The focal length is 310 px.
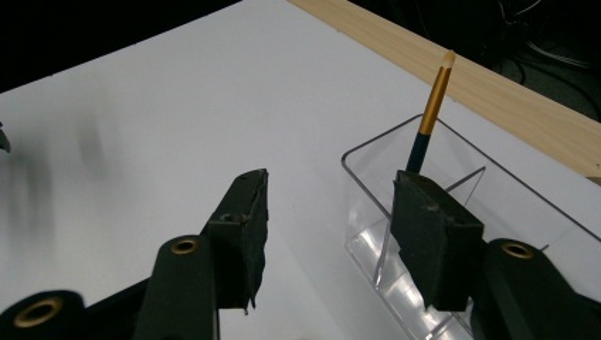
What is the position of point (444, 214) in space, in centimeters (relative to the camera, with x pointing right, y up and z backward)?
(3.4, -1.0, -7.2)

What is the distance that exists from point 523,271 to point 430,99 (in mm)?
118

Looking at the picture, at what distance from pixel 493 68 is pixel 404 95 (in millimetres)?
1317

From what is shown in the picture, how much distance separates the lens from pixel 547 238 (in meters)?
0.140

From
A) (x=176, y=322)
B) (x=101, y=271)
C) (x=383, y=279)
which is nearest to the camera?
(x=176, y=322)

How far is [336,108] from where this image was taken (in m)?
0.333

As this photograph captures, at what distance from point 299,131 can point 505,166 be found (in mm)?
190

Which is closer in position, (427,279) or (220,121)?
(427,279)

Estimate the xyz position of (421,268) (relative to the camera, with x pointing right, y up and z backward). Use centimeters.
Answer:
(3.2, -2.6, -8.1)

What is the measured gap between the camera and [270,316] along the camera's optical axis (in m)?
0.211

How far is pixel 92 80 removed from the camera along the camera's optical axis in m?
0.435

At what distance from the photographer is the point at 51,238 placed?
0.913ft

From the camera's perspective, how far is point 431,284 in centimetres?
7.6

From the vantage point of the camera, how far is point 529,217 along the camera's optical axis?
0.144m

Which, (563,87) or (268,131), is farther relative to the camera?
(563,87)

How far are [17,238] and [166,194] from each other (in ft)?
0.463

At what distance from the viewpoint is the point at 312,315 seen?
208 mm

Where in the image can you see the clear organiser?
[369, 173]
